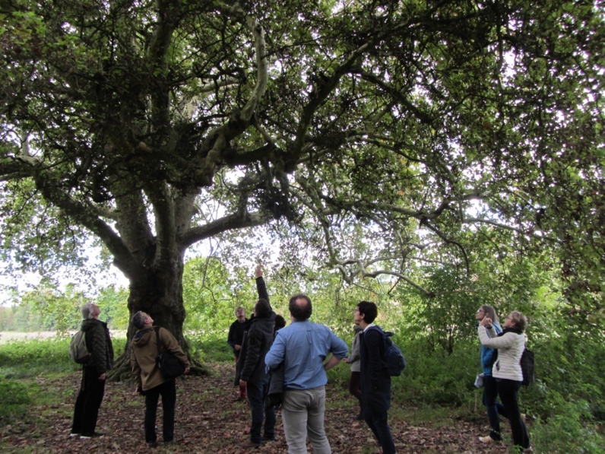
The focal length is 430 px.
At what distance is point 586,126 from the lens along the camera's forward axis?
15.9ft

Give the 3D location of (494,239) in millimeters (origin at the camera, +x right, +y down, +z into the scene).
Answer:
(4486, 284, 10086)

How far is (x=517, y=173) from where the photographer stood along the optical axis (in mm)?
6281

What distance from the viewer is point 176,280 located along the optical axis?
10.7 meters

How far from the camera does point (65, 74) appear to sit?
5.30 m

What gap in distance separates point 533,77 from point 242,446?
6.10 m

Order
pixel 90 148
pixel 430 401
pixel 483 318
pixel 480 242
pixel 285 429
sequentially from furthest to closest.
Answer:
1. pixel 480 242
2. pixel 430 401
3. pixel 90 148
4. pixel 483 318
5. pixel 285 429

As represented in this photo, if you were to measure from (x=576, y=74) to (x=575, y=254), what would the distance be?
2.07 metres

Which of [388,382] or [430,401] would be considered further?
[430,401]

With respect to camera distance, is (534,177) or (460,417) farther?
(460,417)

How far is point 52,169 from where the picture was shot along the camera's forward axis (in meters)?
8.23

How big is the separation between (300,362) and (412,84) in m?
4.68

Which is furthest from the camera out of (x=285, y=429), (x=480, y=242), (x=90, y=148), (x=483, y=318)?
(x=480, y=242)

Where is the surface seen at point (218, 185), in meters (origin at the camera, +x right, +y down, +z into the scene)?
(-2.27, -1.11, 11.68)

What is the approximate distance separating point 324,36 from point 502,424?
6.44 meters

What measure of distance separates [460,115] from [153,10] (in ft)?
16.5

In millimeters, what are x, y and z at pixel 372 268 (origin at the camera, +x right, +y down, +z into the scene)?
(2241, 1309, 13758)

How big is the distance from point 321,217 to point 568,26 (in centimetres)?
508

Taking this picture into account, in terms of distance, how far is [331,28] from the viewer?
269 inches

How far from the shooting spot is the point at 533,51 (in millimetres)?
5180

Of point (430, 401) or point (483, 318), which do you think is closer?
point (483, 318)

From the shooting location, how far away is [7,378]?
11562 millimetres

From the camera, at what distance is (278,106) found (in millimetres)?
7871
